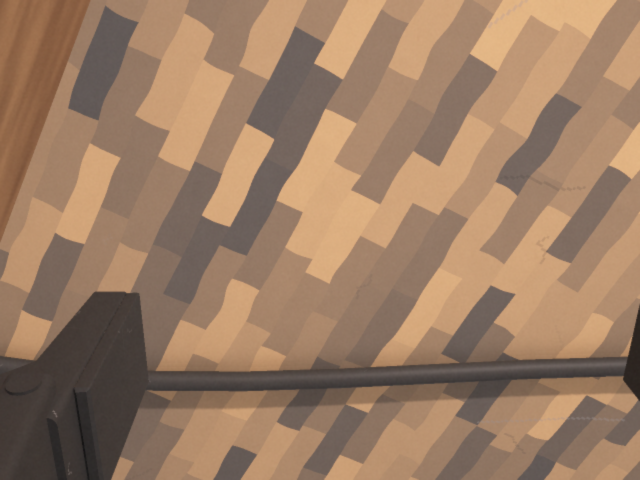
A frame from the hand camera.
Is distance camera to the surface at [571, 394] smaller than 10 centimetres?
no
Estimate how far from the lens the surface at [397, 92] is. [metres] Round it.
0.16 metres
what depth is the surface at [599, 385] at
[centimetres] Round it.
20 centimetres
